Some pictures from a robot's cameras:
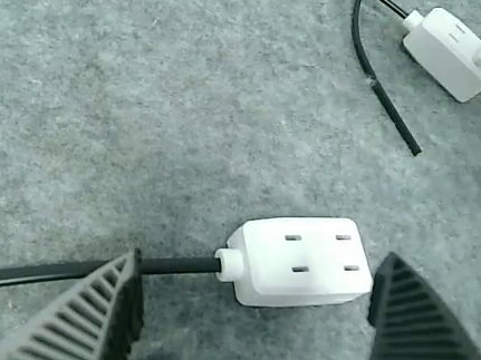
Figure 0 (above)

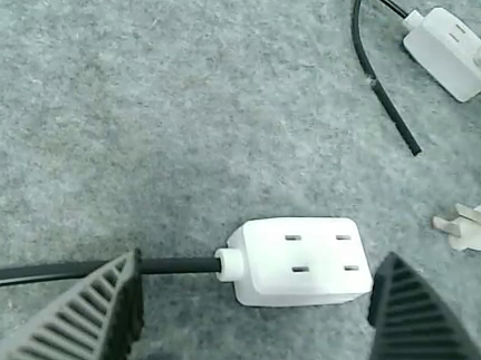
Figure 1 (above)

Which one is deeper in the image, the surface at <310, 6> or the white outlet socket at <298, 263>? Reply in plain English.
The surface at <310, 6> is the farther one.
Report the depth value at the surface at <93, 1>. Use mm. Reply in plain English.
227 mm.
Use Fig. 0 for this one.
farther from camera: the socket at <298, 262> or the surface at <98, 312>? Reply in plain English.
The socket at <298, 262> is deeper.
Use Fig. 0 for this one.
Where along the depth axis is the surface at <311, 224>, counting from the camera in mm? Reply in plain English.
Depth: 190 mm.
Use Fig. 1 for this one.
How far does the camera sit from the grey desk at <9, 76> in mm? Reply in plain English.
I'd say 192 mm.
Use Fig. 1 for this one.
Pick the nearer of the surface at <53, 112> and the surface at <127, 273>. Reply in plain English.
The surface at <127, 273> is in front.
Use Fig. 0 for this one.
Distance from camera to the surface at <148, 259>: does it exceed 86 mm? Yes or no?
Yes.
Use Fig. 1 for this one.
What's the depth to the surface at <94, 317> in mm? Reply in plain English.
Roughly 96 mm.
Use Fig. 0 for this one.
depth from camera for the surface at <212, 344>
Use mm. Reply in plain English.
174 mm or so.
